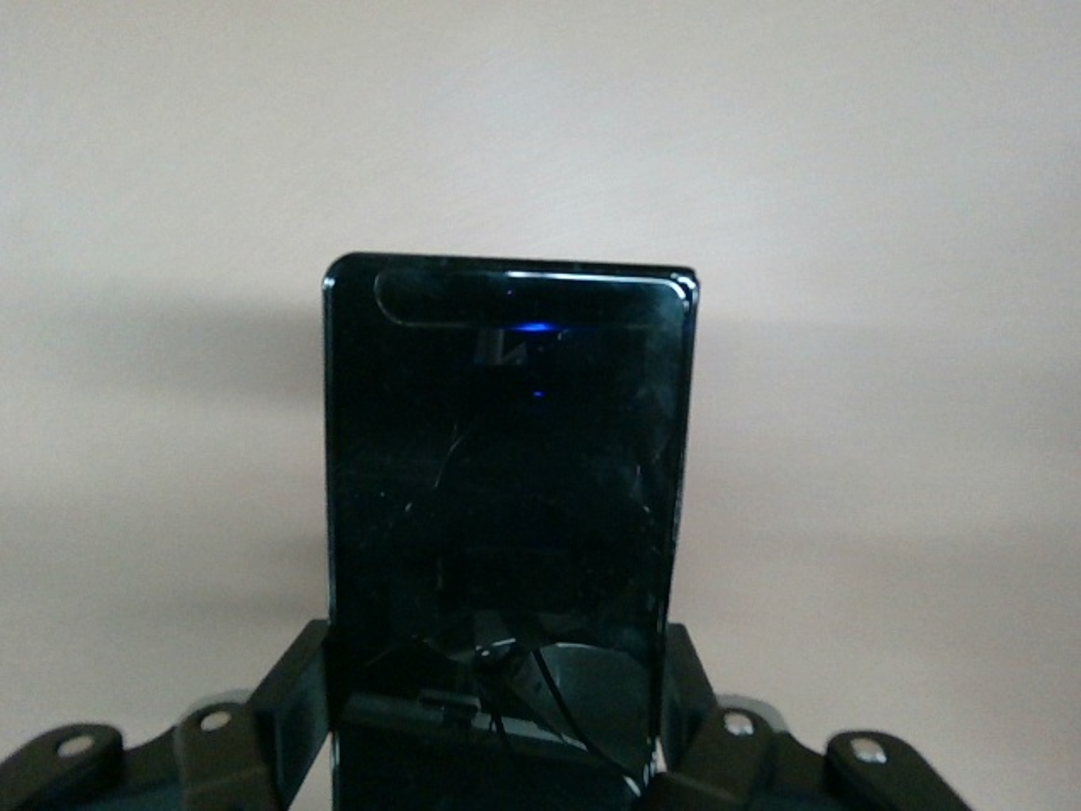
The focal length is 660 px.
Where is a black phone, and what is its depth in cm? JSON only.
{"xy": [509, 396], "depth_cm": 13.9}
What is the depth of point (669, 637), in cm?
14.1
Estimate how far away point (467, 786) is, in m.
0.15
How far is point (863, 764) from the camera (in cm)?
9.8
